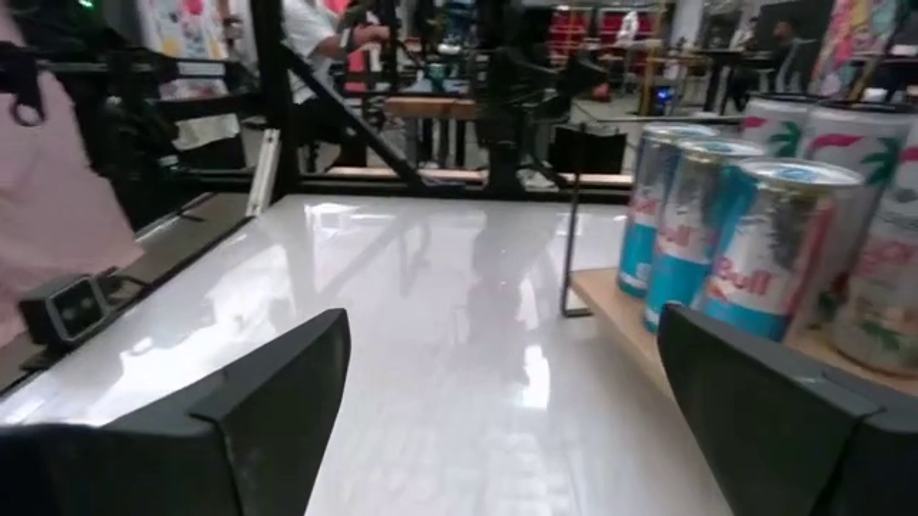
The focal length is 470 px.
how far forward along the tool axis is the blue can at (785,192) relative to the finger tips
121 millimeters
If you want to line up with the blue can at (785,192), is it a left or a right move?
Right
